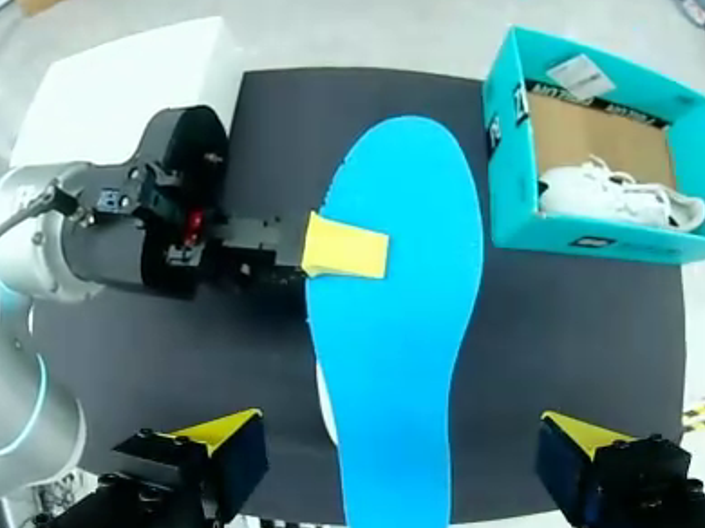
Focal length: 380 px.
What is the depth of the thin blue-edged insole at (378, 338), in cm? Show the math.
Actual span ~ 7.3 cm
Opposite edges: (311, 330), (458, 349)
Span in the image = sqrt((458 - 311)**2 + (349 - 330)**2) = 148 px
Distance from the camera = focal length * actual span / span in the image = 380 * 7.3 / 148 = 18.7 cm
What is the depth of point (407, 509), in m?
0.186
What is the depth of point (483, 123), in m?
0.569
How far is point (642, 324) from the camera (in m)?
0.547
